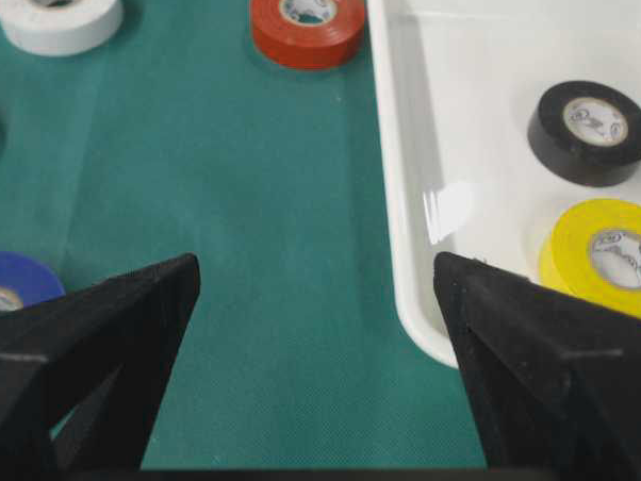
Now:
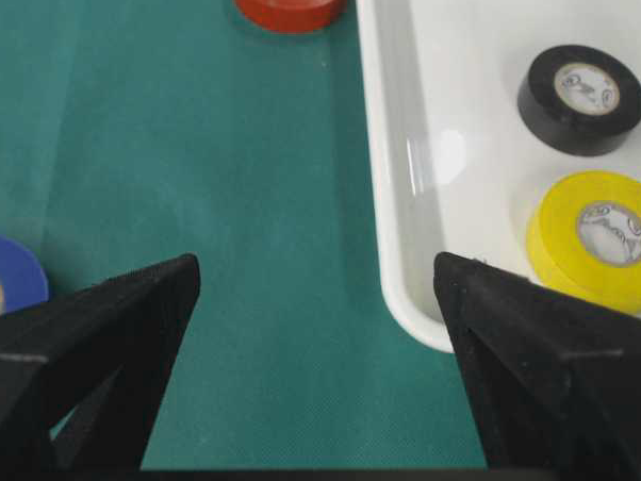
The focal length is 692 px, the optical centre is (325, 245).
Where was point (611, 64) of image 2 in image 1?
[619, 99]
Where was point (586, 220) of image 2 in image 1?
[597, 247]
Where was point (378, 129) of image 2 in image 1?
[392, 155]
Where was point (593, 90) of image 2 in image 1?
[602, 124]
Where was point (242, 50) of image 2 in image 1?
[260, 85]
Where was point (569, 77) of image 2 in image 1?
[577, 111]
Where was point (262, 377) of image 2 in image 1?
[277, 397]
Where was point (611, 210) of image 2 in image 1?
[623, 236]
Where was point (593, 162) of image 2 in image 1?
[603, 192]
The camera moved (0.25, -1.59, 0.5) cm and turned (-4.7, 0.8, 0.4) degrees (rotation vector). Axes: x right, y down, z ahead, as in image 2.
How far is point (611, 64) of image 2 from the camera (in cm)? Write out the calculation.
Match in image 1: (619, 99)
Lens distortion: small
Without the rotation = (619, 99) rotated by (4.7, -0.8, -0.4) degrees = (612, 38)
Shift in y = 38 - 64 = -26 px
Pixels from centre = 38 - 245 = -207 px
Depth = (focal length · move down - pixels from centre · move ahead) / shift = (692 · (-1.59) - (-207) · 0.5) / (-26) = (-1100.28 - (-103.5)) / (-26) = -996.78 / (-26) = 38.3 cm
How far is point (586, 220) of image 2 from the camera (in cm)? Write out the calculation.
Match in image 1: (597, 247)
Lens distortion: small
Without the rotation = (597, 247) rotated by (4.7, -0.8, -0.4) degrees = (587, 188)
Shift in y = 188 - 220 = -32 px
Pixels from centre = 188 - 245 = -57 px
Depth = (focal length · move down - pixels from centre · move ahead) / shift = (692 · (-1.59) - (-57) · 0.5) / (-32) = (-1100.28 - (-28.5)) / (-32) = -1071.78 / (-32) = 33.5 cm
